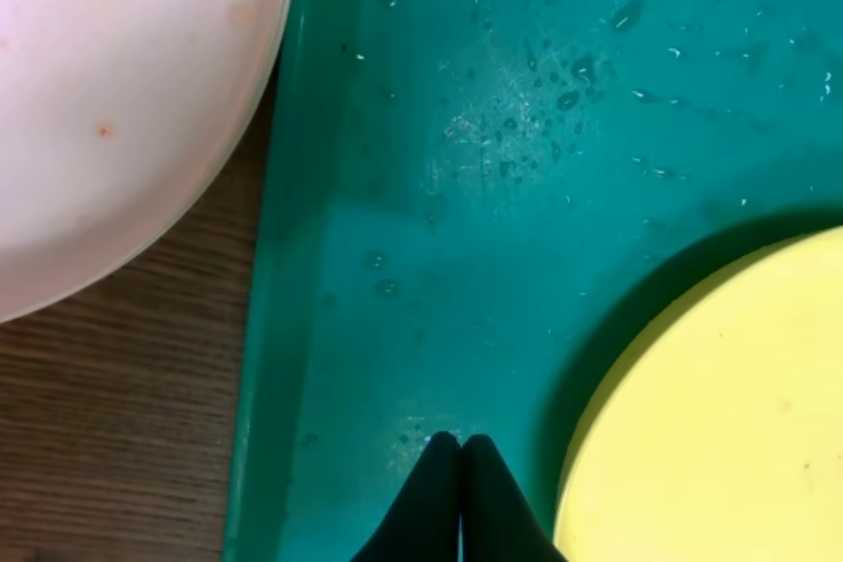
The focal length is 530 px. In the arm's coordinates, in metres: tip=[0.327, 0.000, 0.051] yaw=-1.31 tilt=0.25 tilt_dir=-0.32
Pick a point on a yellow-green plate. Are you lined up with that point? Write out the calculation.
Yellow-green plate: at (783, 402)
Going straight down, the gripper lands at: (432, 341)
Gap right in the picture ≈ 0.112 m
Gap up in the picture ≈ -0.024 m
Picture right, in the arm's axes = (cos(yaw), sin(yaw)) = (cos(-1.31), sin(-1.31)) = (0.258, -0.966)
Picture up, in the arm's axes = (-sin(yaw), cos(yaw)) = (0.966, 0.258)
Move = gap right × picture right + gap up × picture up = 0.112 × (0.258, -0.966) + (-0.024) × (0.966, 0.258) = (0.006, -0.114) m
New position = tip + move = (0.327, 0.000) + (0.006, -0.114) = (0.333, -0.114) m
Length of the move = √(0.006² + (-0.114)²) = 0.114 m
Lined up (within 0.02 m)? 0.114 ≥ 0.02, so no
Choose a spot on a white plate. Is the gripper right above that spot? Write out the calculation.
White plate: at (89, 127)
Going straight down, the gripper lands at: (432, 341)
Gap right in the picture ≈ -0.080 m
Gap up in the picture ≈ 0.058 m
Picture right, in the arm's axes = (cos(yaw), sin(yaw)) = (cos(-1.31), sin(-1.31)) = (0.258, -0.966)
Picture up, in the arm's axes = (-sin(yaw), cos(yaw)) = (0.966, 0.258)
Move = gap right × picture right + gap up × picture up = -0.080 × (0.258, -0.966) + 0.058 × (0.966, 0.258) = (0.035, 0.092) m
New position = tip + move = (0.327, 0.000) + (0.035, 0.092) = (0.362, 0.092) m
Length of the move = √(0.035² + 0.092²) = 0.098 m
Lined up (within 0.02 m)? 0.098 ≥ 0.02, so no
